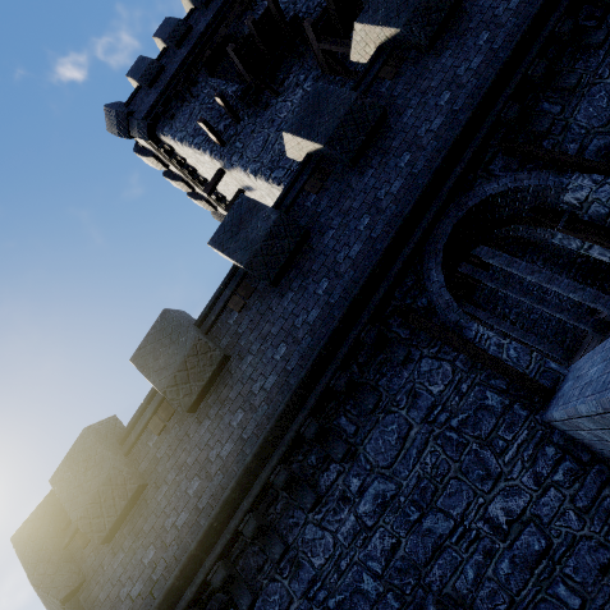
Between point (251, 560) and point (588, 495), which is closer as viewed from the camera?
point (588, 495)

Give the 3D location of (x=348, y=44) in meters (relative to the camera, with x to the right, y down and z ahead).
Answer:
(1.51, -9.28, 14.02)

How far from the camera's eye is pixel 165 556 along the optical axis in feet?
25.3

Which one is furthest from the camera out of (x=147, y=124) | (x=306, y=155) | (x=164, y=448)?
(x=147, y=124)

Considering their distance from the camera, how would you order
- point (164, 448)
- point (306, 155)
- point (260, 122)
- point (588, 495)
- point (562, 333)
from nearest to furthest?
point (588, 495) → point (164, 448) → point (306, 155) → point (260, 122) → point (562, 333)

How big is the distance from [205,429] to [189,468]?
775 mm

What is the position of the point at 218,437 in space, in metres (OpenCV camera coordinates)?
(-1.70, 2.52, 7.95)

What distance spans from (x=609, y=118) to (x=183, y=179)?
69.2 ft

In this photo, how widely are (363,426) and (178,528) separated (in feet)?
12.9

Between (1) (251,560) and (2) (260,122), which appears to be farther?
(2) (260,122)

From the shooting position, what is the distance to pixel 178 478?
802 centimetres

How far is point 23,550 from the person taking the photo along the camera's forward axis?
27.3ft

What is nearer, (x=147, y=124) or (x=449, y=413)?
(x=449, y=413)

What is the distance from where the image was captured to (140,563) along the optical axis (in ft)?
25.7

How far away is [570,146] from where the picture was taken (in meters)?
7.53

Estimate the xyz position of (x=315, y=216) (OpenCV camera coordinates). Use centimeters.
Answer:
(19, -187, 849)

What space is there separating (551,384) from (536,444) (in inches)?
36.8

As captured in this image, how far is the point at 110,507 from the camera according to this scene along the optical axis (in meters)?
7.98

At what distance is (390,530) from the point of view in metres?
6.98

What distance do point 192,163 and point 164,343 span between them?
15.1 m

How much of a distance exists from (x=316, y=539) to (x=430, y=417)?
2.85 metres

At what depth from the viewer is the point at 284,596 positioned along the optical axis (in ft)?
23.9

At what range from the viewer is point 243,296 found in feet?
28.0
